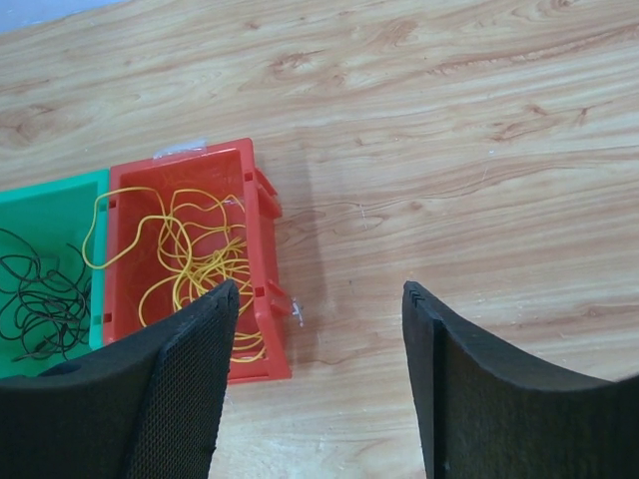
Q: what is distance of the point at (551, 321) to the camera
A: 31.9 centimetres
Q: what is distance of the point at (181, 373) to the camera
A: 9.4 centimetres
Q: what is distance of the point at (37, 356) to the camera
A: 38.2 centimetres
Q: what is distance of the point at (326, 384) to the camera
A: 34.1 centimetres
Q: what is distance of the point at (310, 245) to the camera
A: 38.0 centimetres
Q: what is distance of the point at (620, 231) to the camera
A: 32.8 centimetres
